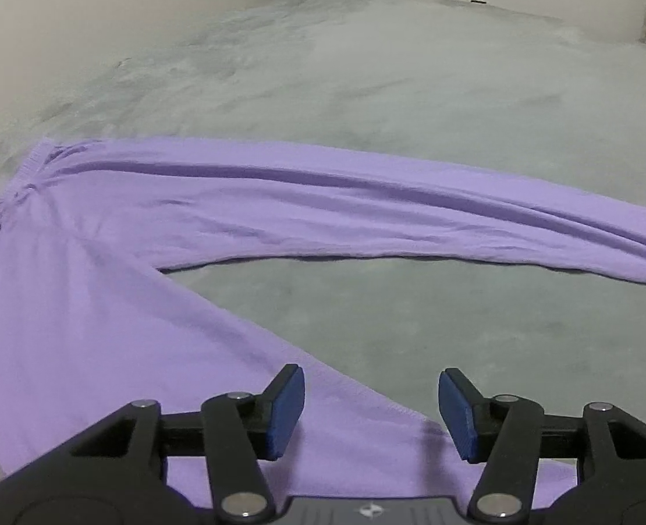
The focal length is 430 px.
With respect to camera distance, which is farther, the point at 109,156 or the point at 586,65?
the point at 586,65

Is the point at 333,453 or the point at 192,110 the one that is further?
the point at 192,110

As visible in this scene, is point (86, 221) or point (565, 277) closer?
point (565, 277)

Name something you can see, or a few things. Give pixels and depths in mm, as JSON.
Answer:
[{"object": "grey bed", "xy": [426, 116], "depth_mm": 414}]

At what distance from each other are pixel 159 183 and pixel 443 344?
0.261m

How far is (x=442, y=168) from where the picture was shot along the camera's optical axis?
0.327 metres

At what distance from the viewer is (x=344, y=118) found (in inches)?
16.34

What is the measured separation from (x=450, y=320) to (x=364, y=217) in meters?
0.099

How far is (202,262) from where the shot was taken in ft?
0.864

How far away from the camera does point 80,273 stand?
0.870ft

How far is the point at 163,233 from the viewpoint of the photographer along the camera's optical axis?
28.8 cm

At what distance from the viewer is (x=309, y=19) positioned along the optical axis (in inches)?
33.65

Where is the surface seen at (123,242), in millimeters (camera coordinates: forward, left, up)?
(285, 143, 15)

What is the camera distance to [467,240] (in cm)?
26.0

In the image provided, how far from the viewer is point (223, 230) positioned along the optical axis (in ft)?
0.934

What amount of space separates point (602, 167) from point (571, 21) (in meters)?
2.101

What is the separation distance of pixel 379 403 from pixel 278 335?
6.5 centimetres

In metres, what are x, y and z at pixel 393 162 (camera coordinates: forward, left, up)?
(0.336, -0.055, 0.080)
